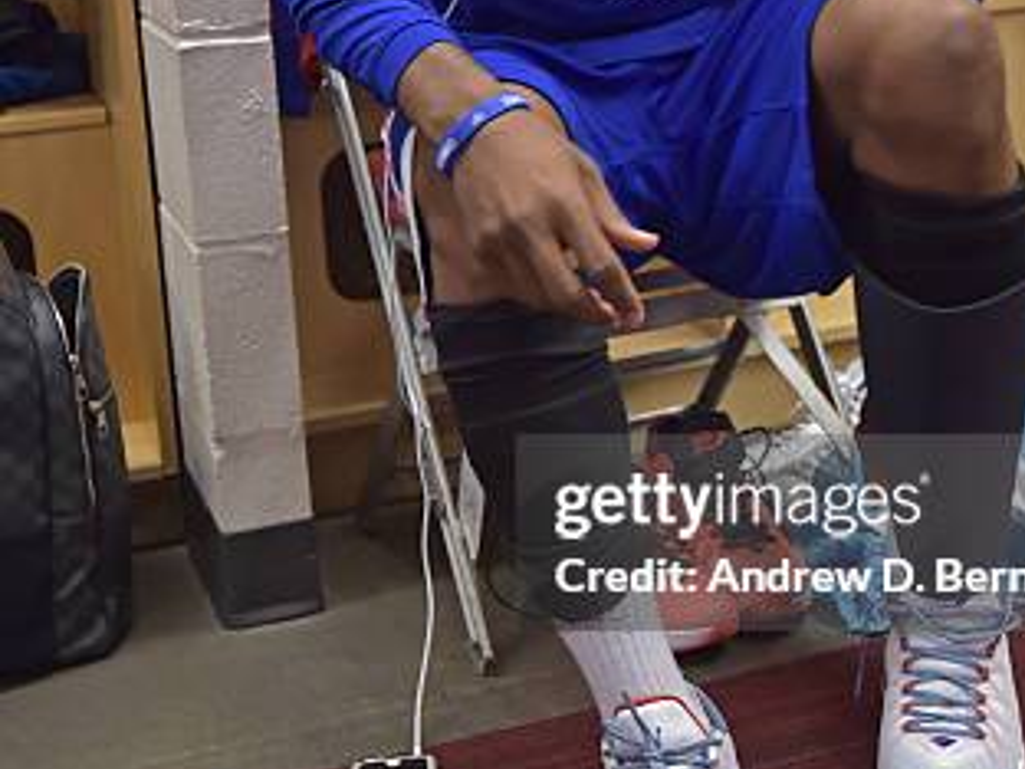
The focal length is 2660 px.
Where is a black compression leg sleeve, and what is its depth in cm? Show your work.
Position in the image: (537, 445)
Endpoints: (507, 303), (576, 622)
Apparent size = sqrt((576 - 507)^2 + (622 - 303)^2) = 326 px
Actual size ≈ 23.3 cm
Depth = focal length * actual size / apparent size = 2660 * 23.3 / 326 = 190.1 cm
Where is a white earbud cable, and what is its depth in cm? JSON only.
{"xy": [451, 4], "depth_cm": 205.1}
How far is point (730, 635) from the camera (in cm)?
235.4
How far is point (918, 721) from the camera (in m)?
1.996
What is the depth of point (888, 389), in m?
1.983
